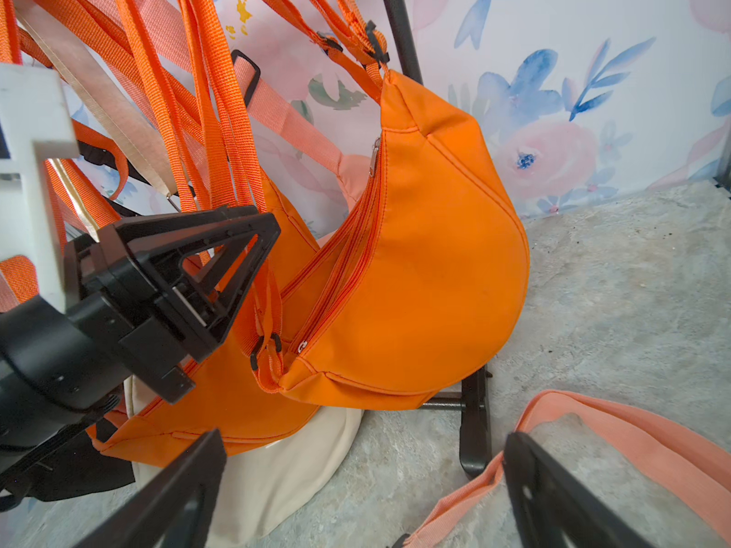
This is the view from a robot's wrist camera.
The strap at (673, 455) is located 30.1cm from the end effector's fingertips.
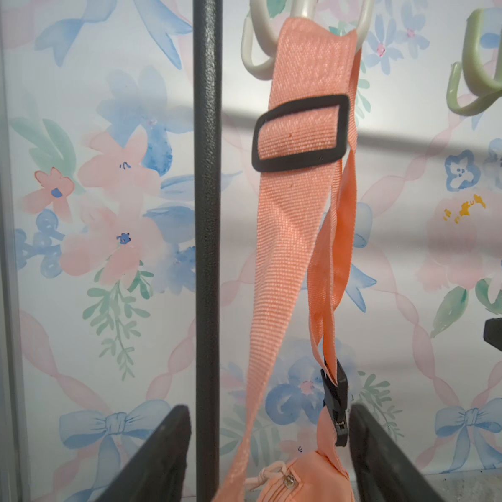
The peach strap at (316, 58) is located 13.5cm from the end effector's fingertips.
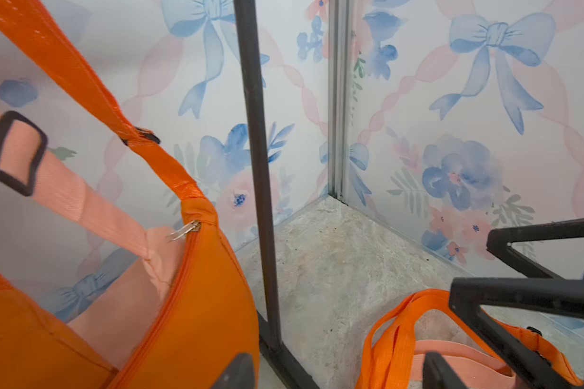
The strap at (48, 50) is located 21.7cm from the end effector's fingertips.
